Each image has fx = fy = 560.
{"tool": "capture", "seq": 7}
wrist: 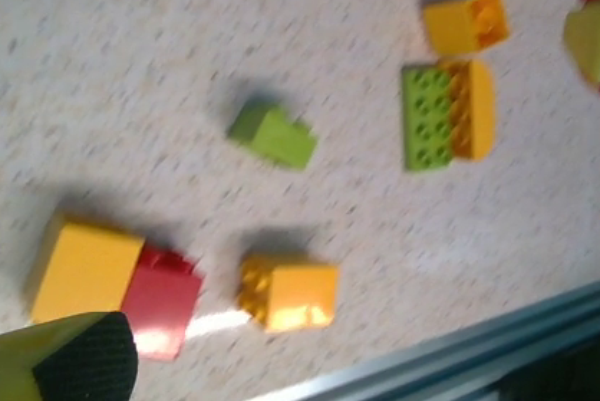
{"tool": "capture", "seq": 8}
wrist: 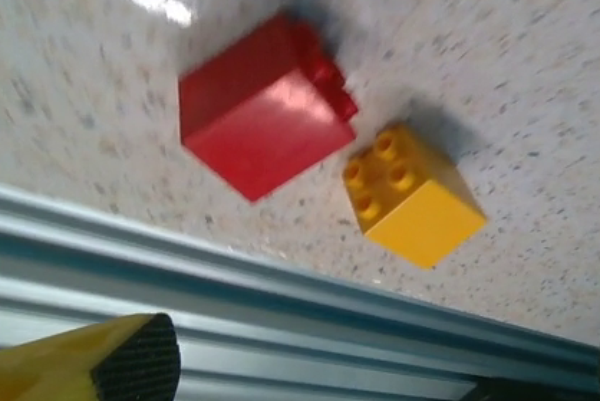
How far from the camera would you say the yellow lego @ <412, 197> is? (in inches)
7.3
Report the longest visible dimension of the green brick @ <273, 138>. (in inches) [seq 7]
1.7
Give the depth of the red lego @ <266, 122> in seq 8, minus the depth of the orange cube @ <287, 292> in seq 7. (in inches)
-5.0
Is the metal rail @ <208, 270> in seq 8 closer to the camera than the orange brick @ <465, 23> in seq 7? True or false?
True
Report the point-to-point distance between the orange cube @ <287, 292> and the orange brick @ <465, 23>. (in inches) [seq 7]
7.0
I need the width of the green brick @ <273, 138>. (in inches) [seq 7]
1.0
